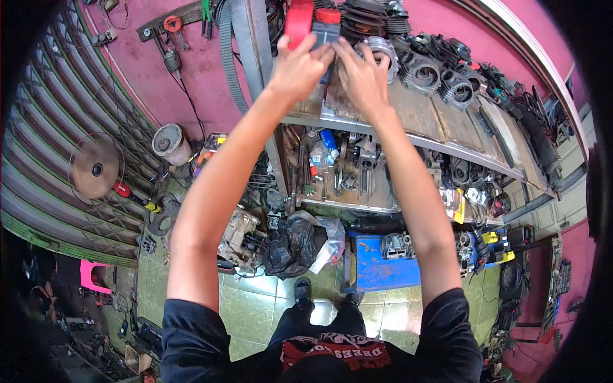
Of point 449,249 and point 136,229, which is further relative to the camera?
point 136,229

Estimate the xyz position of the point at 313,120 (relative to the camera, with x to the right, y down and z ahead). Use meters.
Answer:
(0.028, -0.161, 0.421)

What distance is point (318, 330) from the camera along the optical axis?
57.2 centimetres

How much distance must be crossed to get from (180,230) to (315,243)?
1030 millimetres

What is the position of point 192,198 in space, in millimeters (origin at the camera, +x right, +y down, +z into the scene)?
(-138, 8, 223)

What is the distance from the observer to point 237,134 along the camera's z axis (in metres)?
0.250

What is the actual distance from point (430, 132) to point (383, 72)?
21.7 centimetres

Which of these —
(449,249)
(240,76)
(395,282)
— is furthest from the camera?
(395,282)

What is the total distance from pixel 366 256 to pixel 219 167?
826 millimetres

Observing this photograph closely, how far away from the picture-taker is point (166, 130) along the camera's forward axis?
51.94 inches

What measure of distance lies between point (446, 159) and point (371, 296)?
104.7 centimetres

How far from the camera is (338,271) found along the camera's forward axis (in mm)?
1289

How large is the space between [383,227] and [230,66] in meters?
1.258

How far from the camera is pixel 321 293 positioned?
123.4 centimetres

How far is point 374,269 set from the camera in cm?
83.2

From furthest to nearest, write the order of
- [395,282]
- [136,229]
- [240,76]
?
[136,229] > [395,282] > [240,76]

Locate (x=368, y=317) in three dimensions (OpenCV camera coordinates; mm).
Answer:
(477, 882, 1124)

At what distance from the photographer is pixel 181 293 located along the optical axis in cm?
18.0

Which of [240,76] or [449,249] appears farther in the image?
[240,76]

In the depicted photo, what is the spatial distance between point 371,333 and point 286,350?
1.277m

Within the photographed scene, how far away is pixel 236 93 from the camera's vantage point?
338 mm

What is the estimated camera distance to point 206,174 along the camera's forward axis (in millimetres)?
232
